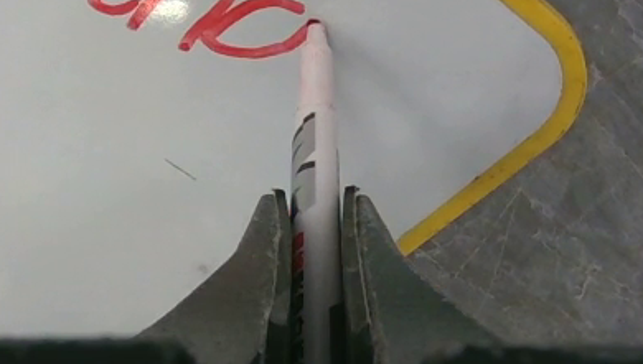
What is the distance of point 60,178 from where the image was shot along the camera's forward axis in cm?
22.6

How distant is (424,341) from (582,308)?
37.6 centimetres

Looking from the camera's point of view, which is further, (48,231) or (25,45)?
(48,231)

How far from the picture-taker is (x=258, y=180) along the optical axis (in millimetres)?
213

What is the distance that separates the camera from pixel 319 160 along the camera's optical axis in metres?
0.14

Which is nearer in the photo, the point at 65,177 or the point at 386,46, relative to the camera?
the point at 386,46

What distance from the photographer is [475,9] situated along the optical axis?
167 millimetres

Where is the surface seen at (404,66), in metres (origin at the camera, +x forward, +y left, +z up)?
(0.180, -0.021, 0.030)

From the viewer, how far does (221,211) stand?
0.733 feet

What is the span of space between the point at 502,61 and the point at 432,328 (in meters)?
0.11

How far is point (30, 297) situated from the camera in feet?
0.88

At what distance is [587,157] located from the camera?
0.41 meters

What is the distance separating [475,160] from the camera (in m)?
0.20

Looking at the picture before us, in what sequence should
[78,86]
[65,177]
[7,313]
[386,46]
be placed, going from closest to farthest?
[386,46] → [78,86] → [65,177] → [7,313]

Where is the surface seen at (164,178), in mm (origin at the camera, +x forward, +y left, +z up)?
(218, 48, 1)

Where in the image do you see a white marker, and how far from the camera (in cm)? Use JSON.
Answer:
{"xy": [314, 144], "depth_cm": 14.6}

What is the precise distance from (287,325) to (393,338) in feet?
0.04

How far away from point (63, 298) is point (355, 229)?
18.2 cm
